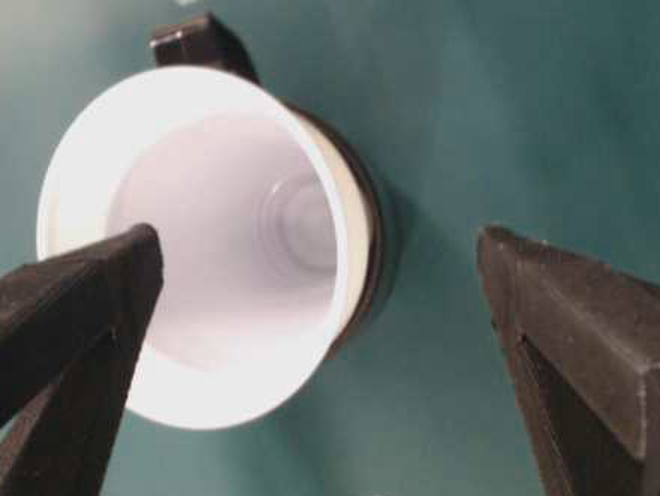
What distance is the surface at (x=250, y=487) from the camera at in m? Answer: 0.308 m, roughly.
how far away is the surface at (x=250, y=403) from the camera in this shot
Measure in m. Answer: I'd estimate 0.221 m.
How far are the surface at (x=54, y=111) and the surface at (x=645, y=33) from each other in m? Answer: 0.189 m
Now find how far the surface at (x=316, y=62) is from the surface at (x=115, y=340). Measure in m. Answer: 0.180 m or so.
